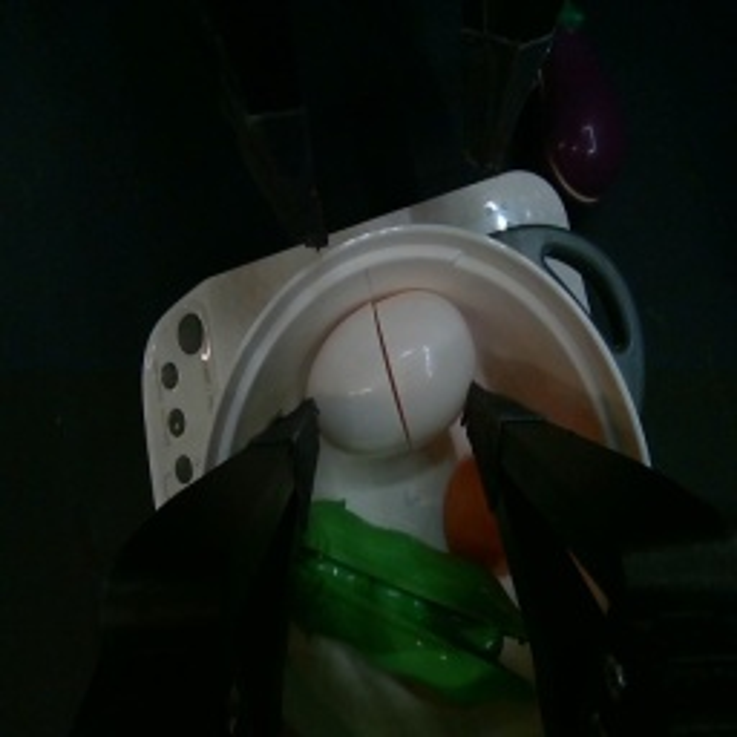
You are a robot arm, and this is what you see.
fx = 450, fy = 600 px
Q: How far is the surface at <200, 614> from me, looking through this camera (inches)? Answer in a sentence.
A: That's 2.8 in.
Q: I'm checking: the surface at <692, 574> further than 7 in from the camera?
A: Nope
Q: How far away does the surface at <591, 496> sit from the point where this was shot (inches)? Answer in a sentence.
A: I'd say 3.3 in.
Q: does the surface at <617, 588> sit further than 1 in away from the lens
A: Yep
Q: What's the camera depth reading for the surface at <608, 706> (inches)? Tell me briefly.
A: 3.1 in or so.
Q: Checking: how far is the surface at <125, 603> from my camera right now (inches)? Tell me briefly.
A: 2.8 in or so.
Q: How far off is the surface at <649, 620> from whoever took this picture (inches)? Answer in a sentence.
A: It's 2.8 in away.
